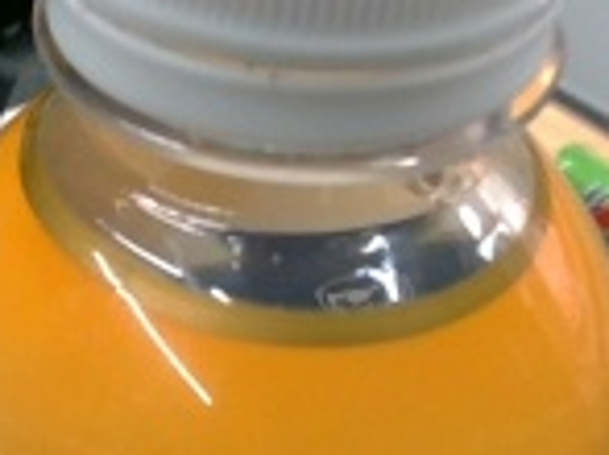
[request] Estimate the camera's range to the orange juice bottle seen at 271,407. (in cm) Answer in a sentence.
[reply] The orange juice bottle seen at 271,407 appears at a camera distance of 6.1 cm.
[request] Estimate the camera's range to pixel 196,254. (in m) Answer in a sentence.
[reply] The range from the camera to pixel 196,254 is 0.062 m.
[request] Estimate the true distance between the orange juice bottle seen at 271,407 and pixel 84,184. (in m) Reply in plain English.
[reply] Straight-line distance, the orange juice bottle seen at 271,407 to pixel 84,184: 0.021 m.
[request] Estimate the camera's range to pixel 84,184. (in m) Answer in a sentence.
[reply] Pixel 84,184 appears at a camera distance of 0.064 m.
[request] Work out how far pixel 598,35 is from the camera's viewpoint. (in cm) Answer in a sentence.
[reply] Pixel 598,35 sits 162.9 cm from the camera.
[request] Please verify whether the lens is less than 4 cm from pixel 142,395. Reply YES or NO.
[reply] NO
